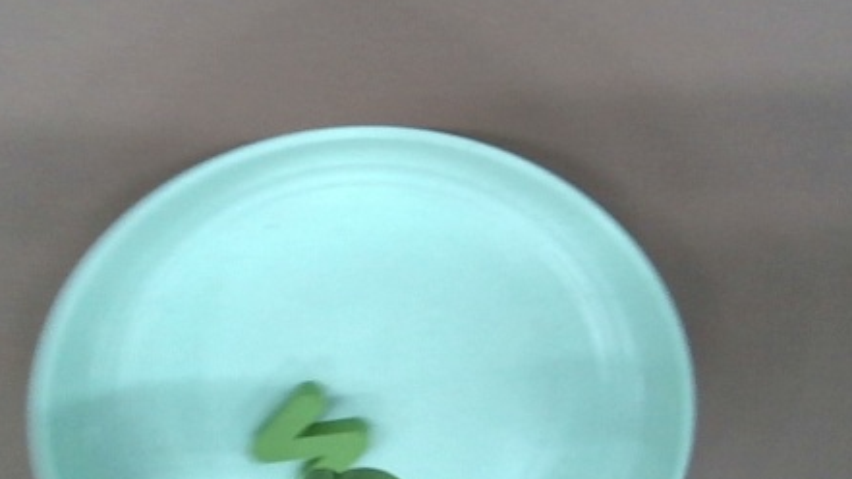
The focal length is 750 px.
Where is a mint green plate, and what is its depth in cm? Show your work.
Pixel: (468, 304)
Endpoints: (34, 365), (690, 371)
Apparent span = sqrt((690 - 34)^2 + (371 - 365)^2) = 656 px
True span: about 18.8 cm
Distance = focal length * true span / apparent span = 750 * 18.8 / 656 = 21.5 cm
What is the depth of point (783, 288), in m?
0.244
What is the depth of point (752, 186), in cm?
23.1
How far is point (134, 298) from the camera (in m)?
0.220
